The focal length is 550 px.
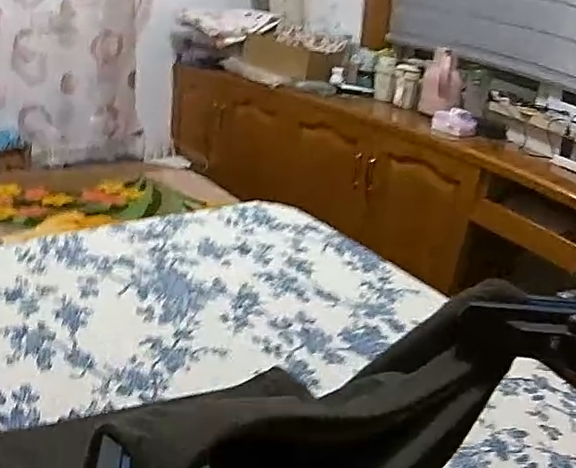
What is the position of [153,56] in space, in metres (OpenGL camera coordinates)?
(-0.569, 0.819, -2.378)

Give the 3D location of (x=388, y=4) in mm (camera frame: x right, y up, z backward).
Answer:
(459, 961, -2164)

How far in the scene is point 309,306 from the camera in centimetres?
48.1

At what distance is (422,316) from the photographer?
50.3 cm

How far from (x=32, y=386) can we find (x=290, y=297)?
241 mm

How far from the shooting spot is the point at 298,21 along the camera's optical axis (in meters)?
2.37

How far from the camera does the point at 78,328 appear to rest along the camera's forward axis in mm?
386

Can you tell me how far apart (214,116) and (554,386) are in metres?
2.06

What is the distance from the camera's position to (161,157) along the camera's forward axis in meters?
2.53

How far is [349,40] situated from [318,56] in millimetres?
246

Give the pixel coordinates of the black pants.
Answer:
[309,431]

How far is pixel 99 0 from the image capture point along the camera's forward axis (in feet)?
6.87

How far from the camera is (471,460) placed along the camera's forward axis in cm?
33.5

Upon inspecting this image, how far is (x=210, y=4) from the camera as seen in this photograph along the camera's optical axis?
2466mm

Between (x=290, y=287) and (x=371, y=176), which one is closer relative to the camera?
(x=290, y=287)

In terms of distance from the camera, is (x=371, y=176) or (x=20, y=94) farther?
(x=20, y=94)

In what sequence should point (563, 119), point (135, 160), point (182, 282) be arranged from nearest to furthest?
point (182, 282)
point (563, 119)
point (135, 160)

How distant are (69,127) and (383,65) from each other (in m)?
1.31

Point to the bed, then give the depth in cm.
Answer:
(124,288), 45.0 cm
